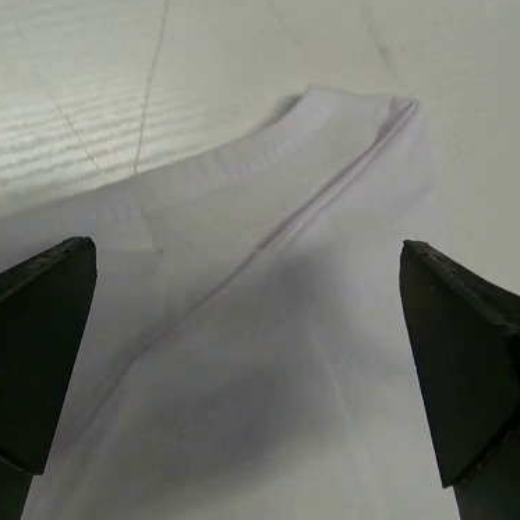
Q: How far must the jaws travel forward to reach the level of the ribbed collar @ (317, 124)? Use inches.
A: approximately 2.9 in
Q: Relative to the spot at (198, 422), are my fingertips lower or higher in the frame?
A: higher
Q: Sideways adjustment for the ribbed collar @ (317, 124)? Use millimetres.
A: right by 25 mm
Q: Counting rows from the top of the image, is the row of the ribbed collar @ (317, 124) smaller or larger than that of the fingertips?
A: smaller
